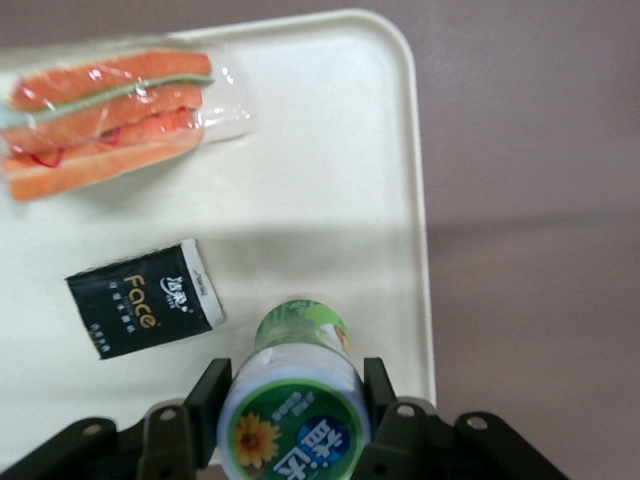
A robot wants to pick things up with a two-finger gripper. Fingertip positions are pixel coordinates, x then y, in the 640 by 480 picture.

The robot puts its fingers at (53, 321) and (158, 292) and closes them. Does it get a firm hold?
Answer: No

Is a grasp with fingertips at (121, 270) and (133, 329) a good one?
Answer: No

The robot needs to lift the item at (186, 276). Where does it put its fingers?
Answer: [[98, 244], [207, 338]]

